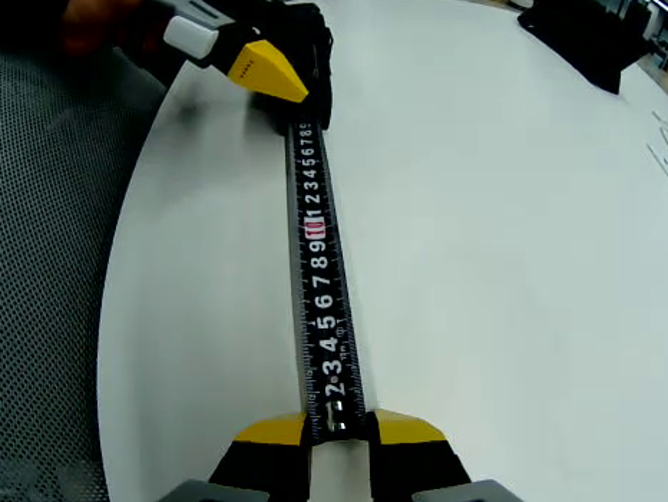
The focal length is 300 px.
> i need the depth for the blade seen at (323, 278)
Roughly 14.2 centimeters.
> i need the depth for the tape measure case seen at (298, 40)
Roughly 15.9 centimeters.
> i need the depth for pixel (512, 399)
Roughly 11.8 centimeters.
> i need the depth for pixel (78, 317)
Roughly 15.2 centimeters.
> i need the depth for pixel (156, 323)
Roughly 14.7 centimeters.
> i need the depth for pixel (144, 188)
Roughly 19.8 centimeters.
